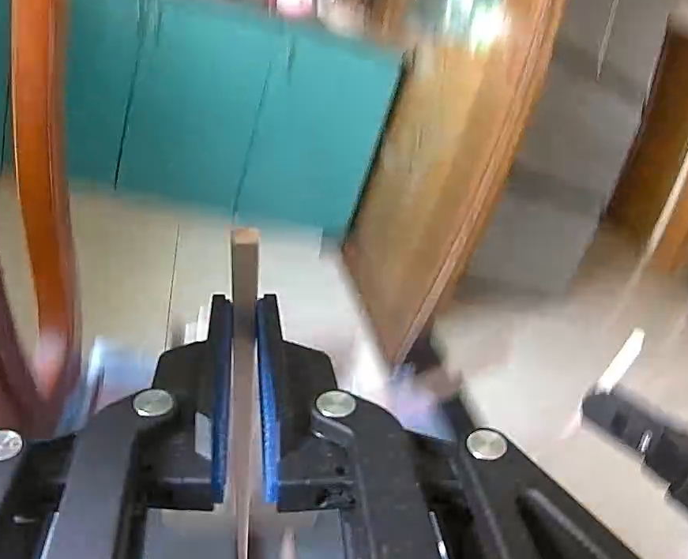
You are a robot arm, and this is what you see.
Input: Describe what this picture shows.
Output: A gripper with blue-lined black jaws grasps a narrow wooden-looking stick, with teal cabinets, a brown wooden panel and a pale floor behind it.
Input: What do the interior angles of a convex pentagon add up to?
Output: The interior angles of a convex pentagon add up to 540 degrees.
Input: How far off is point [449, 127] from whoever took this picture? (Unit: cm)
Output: Roughly 133 centimeters from the viewpoint.
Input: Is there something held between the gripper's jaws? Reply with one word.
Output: Yes
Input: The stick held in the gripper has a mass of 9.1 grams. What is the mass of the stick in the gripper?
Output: 9.1 grams
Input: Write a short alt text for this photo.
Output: A black gripper holds a thin stick upright in a tilted, blurry view of a room.
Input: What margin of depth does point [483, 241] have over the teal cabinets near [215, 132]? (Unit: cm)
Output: Looks like 33 centimeters.
